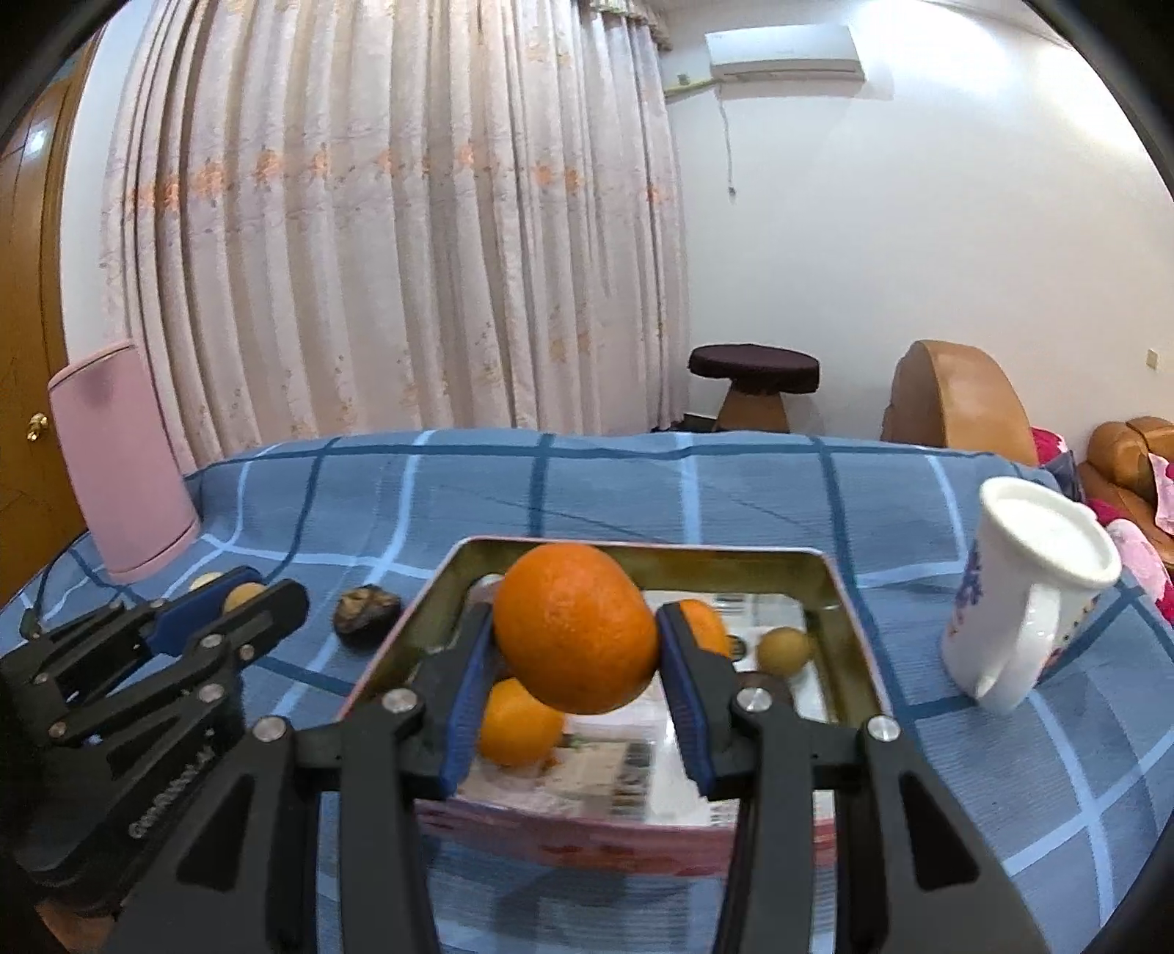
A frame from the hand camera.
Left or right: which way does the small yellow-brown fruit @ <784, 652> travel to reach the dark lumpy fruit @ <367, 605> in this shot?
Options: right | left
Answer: left
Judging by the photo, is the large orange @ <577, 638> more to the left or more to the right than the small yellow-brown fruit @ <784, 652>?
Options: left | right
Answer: left
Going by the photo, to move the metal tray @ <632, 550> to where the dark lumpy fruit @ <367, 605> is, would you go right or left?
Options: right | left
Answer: left
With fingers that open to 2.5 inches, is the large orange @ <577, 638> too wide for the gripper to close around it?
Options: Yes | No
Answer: No
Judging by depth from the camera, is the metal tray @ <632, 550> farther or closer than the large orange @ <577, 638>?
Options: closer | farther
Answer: farther
